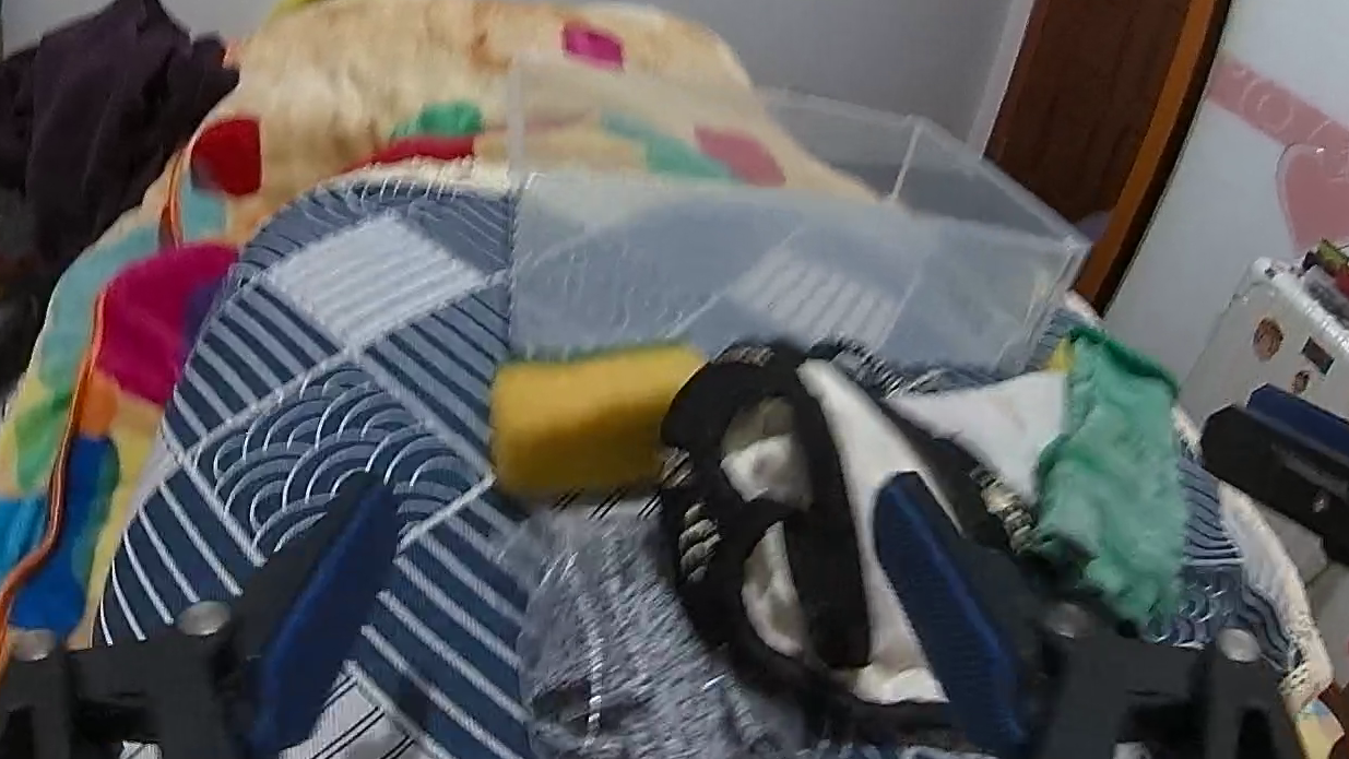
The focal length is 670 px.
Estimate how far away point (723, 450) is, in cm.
15.5
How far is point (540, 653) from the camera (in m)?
0.133
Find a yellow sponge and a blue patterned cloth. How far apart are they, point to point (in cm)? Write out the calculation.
Yellow sponge: pixel (579, 425), depth: about 17.8 cm
Blue patterned cloth: pixel (354, 341), depth: about 22.9 cm
Offset in the image plane: about 9.0 cm
Depth offset = 22.9 - 17.8 = 5.1 cm
Straight-line distance = sqrt(offset in the image plane^2 + depth offset^2) = sqrt(9.0^2 + 5.1^2) = 10.3 cm
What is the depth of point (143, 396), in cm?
34.6
